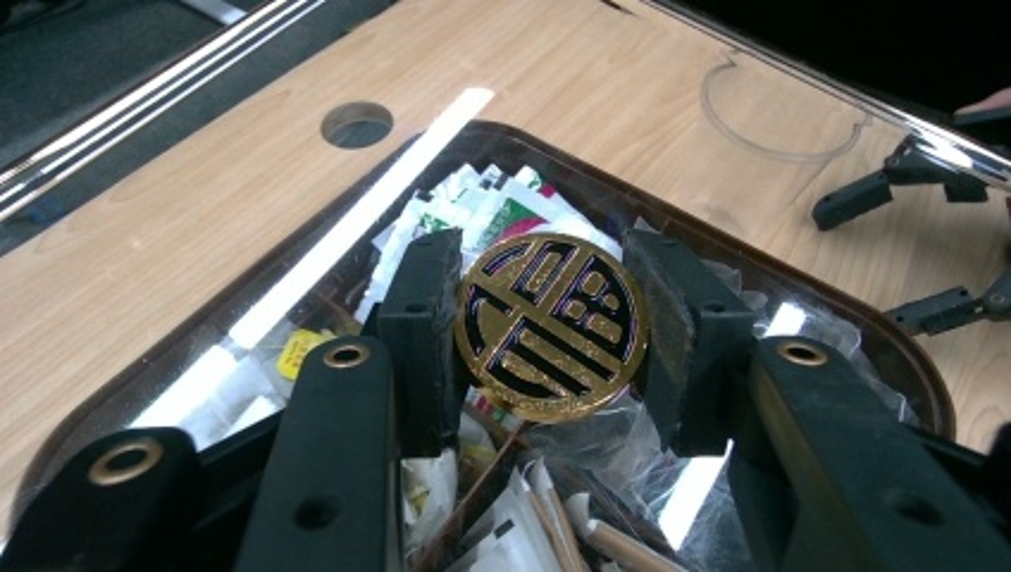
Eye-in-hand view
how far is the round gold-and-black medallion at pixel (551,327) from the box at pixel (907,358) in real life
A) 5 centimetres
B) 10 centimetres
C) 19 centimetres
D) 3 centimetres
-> C
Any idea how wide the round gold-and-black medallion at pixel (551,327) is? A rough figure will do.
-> 4 centimetres
